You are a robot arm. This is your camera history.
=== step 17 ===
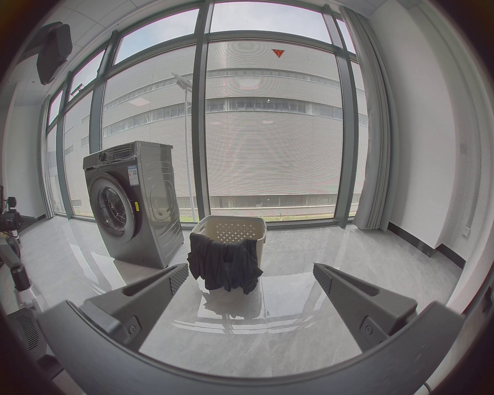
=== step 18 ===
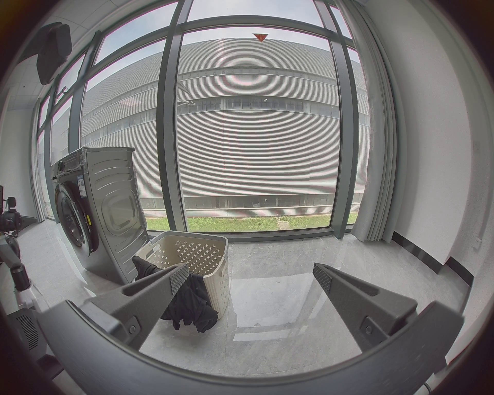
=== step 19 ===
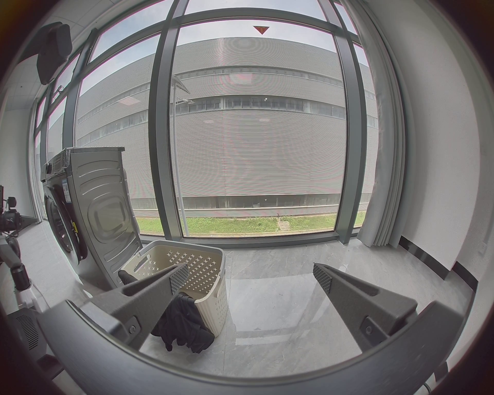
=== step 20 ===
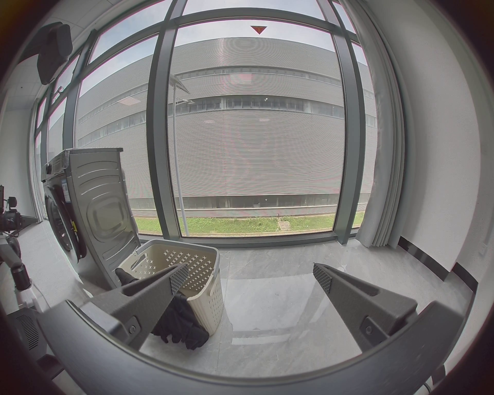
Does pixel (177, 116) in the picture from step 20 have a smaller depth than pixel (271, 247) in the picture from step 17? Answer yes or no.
yes
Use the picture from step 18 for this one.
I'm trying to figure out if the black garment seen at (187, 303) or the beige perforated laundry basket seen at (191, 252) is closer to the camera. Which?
the black garment
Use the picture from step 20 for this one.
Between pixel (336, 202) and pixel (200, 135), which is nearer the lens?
pixel (200, 135)
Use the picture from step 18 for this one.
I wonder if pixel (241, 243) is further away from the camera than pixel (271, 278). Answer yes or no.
yes
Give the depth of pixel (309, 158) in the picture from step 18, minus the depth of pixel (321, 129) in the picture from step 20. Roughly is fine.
16 cm
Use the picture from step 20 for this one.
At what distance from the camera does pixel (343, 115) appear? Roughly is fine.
85 cm
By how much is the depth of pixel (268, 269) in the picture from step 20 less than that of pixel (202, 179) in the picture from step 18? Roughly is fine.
23 cm
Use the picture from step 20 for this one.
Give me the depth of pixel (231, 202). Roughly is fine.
104 cm
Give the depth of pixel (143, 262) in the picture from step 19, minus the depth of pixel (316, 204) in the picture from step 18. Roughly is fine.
-69 cm
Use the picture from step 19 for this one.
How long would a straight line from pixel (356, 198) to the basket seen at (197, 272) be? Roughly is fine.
121 cm
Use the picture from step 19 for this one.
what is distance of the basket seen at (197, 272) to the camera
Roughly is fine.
57 cm
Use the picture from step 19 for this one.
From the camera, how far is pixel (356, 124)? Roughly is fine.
77 cm
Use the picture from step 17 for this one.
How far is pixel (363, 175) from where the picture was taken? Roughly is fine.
123 cm
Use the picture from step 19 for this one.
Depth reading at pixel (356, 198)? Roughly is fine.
89 cm
